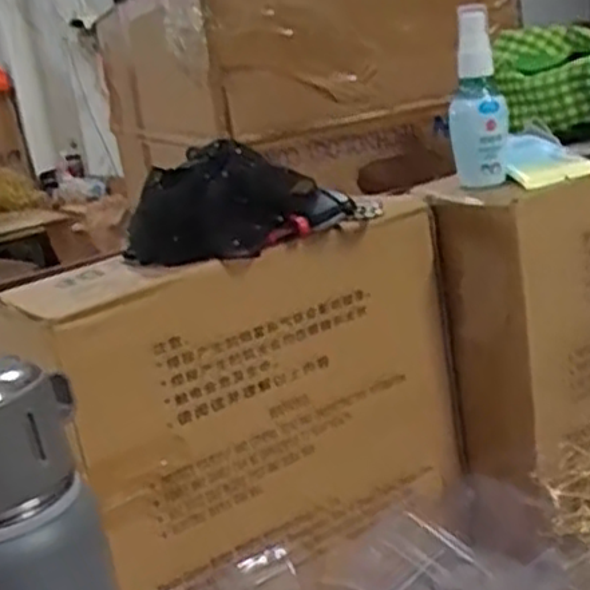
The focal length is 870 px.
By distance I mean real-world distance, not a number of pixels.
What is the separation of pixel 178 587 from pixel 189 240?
0.21 meters

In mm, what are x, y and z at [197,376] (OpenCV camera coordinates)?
(-58, 49, 513)

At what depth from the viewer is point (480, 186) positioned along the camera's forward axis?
0.62 m

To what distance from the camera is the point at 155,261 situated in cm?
54.8

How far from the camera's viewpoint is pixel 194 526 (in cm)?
53.0

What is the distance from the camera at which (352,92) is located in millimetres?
827

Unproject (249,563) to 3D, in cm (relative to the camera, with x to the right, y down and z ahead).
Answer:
(-2.9, 17.3, 55.3)

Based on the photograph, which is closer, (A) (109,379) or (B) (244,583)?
(A) (109,379)

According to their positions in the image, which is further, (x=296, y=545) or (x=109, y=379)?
(x=296, y=545)

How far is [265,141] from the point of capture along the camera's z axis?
0.78 metres

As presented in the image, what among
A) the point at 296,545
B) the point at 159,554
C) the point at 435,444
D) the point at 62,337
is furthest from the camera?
the point at 435,444

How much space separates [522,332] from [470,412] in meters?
0.09

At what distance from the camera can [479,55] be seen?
1.977ft

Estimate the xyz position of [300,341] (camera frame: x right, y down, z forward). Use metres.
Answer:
(0.003, 0.030, 0.557)

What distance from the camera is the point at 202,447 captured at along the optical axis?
0.53m

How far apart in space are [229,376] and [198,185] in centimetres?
11.9

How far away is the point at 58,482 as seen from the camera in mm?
357

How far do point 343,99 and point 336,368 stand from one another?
1.109 feet

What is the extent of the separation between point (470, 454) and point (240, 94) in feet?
1.22

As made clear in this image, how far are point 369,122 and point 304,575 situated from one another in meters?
0.43

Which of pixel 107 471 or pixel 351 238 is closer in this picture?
pixel 107 471

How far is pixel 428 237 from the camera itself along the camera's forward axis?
1.994 feet

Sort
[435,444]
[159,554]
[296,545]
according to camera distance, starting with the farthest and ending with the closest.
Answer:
[435,444] > [296,545] > [159,554]
